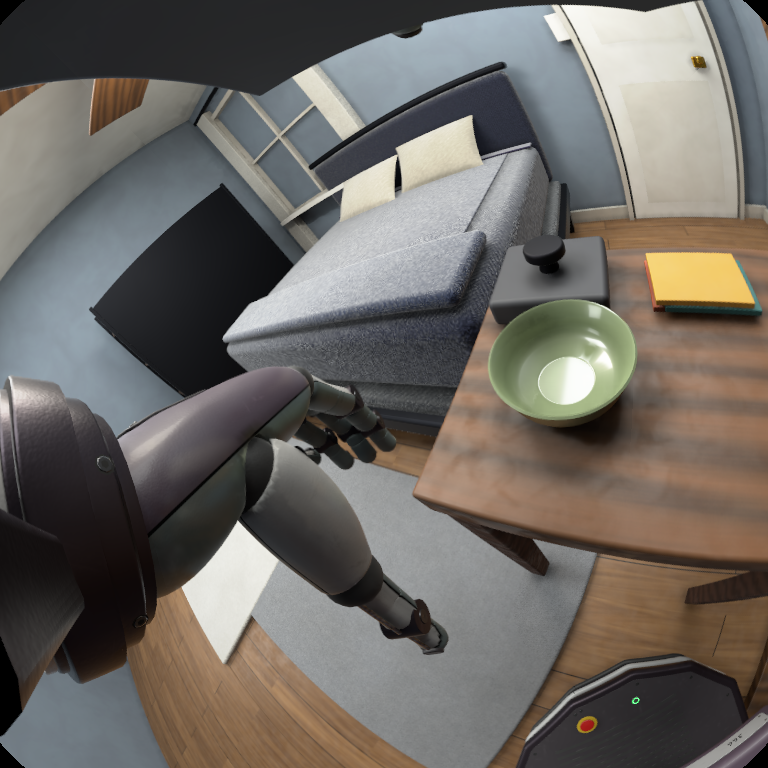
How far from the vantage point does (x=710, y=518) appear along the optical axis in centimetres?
13.1

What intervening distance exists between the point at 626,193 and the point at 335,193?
2.256 meters

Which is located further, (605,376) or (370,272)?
(370,272)

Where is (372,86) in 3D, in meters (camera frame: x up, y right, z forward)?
(2.115, -0.082, 1.549)

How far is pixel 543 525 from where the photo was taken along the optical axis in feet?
0.717

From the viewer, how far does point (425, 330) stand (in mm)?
810

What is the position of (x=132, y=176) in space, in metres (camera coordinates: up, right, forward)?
(2.022, -2.451, 1.915)

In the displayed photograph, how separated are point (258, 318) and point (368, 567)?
161.5 centimetres

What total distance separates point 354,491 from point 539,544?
863 mm

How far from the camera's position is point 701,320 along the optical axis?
214 millimetres

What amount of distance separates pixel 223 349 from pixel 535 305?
2491mm

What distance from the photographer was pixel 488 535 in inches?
14.84

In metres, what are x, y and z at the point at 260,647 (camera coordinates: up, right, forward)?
(-1.304, -0.611, 1.101)

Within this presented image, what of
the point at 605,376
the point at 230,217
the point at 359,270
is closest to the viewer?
the point at 605,376

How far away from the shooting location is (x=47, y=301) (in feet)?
5.048

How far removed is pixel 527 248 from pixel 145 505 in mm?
405

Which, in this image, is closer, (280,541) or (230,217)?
(280,541)

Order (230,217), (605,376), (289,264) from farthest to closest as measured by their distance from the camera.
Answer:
(289,264) > (230,217) > (605,376)

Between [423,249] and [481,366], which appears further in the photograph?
[423,249]

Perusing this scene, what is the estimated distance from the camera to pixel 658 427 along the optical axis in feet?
0.659

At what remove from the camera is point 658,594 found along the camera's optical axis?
0.531 m

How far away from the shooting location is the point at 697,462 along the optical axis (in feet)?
0.529

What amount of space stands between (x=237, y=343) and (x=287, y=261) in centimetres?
133.5
